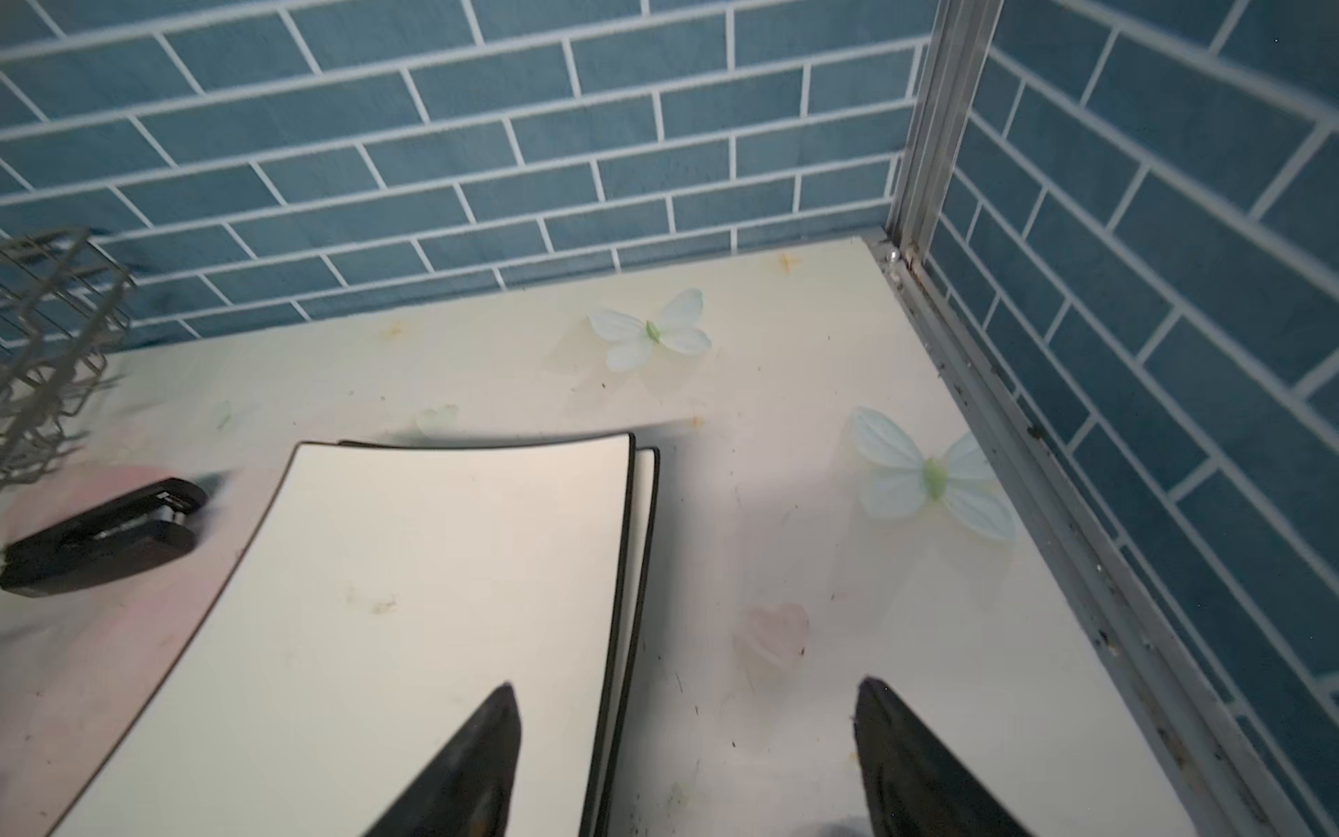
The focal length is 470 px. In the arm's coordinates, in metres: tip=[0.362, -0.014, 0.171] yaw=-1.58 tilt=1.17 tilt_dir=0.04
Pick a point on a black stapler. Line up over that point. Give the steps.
Black stapler: at (127, 536)
Going straight down, the gripper lands at: (715, 792)
Error right in the picture ≈ -0.385 m
Error up in the picture ≈ 0.126 m
Picture right, in the arm's axes = (cos(yaw), sin(yaw)) = (cos(-1.58), sin(-1.58)) = (-0.009, -1.000)
Picture up, in the arm's axes = (-sin(yaw), cos(yaw)) = (1.000, -0.009)
Move = error right × picture right + error up × picture up = -0.385 × (-0.009, -1.000) + 0.126 × (1.000, -0.009) = (0.129, 0.384) m
Target = tip + move = (0.362, -0.014) + (0.129, 0.384) = (0.491, 0.370) m
Length of the move = √(0.129² + 0.384²) = 0.405 m
Lined up before moving (within 0.02 m)? 0.405 ≥ 0.02, so no
